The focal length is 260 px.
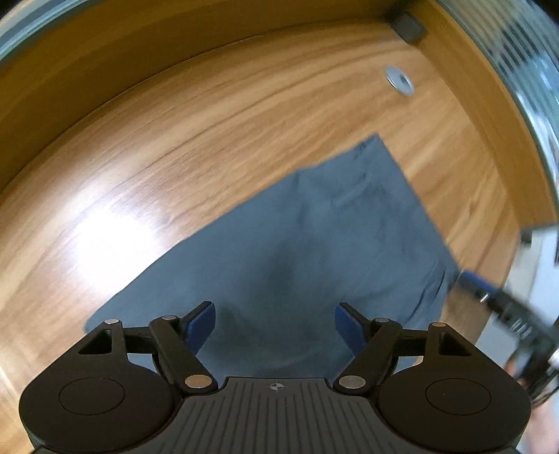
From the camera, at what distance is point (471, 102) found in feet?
1.242

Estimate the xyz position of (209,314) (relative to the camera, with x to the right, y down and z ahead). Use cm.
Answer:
(-3.4, 3.9, 12.6)

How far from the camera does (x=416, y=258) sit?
0.931 feet

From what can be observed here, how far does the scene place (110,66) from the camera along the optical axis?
17.5cm

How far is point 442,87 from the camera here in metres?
0.387

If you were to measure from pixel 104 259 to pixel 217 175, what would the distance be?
132 mm

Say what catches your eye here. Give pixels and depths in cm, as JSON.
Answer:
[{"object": "wooden bench", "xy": [175, 140], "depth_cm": 23.0}]

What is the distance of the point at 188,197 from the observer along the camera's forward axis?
228 millimetres

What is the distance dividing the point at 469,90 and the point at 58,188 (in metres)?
0.688

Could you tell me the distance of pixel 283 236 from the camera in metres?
0.238

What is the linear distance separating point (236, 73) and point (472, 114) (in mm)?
489

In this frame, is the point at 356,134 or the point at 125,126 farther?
the point at 356,134

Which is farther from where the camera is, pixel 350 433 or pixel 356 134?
pixel 356 134

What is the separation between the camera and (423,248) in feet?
0.952

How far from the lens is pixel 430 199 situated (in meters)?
0.320

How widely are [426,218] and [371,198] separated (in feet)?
0.313

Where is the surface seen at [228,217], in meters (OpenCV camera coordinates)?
(-0.042, -0.018, 0.228)
